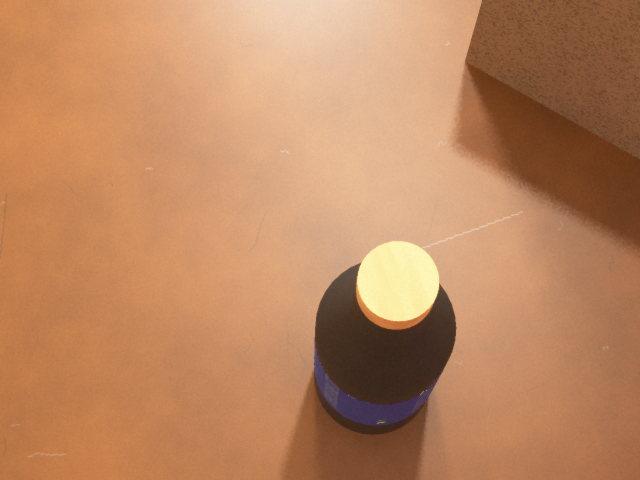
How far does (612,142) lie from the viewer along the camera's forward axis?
32.25 inches

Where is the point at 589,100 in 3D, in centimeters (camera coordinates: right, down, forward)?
(13.7, -7.1, 78.6)

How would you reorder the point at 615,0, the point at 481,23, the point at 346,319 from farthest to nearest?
the point at 481,23
the point at 615,0
the point at 346,319

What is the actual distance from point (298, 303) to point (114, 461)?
0.404 ft

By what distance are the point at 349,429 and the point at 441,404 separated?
4.9 cm

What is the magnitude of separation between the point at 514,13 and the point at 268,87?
150 mm

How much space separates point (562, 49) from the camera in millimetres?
749

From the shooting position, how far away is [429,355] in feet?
2.08

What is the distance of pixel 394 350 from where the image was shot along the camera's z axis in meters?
0.62

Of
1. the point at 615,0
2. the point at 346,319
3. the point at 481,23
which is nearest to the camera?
the point at 346,319

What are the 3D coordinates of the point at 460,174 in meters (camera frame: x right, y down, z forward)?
(0.074, -0.035, 0.816)

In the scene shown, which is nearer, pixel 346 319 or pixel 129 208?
pixel 346 319

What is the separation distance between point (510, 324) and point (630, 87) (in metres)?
0.14

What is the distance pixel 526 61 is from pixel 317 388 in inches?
7.75

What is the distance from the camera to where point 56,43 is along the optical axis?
0.83 meters

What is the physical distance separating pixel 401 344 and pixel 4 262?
0.910 ft

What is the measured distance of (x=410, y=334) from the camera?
597 millimetres

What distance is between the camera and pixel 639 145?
803 mm

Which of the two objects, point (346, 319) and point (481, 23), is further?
point (481, 23)

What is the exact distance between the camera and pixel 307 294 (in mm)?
800

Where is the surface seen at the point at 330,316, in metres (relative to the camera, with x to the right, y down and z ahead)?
(0.004, 0.032, 0.640)

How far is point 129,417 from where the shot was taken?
2.573 ft
